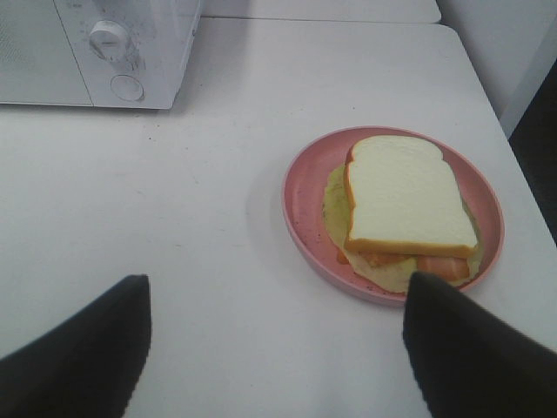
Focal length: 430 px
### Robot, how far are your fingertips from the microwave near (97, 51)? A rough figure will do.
Approximately 41 cm

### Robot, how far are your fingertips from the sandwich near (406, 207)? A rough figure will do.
Approximately 29 cm

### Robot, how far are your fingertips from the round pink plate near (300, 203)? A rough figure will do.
Approximately 31 cm

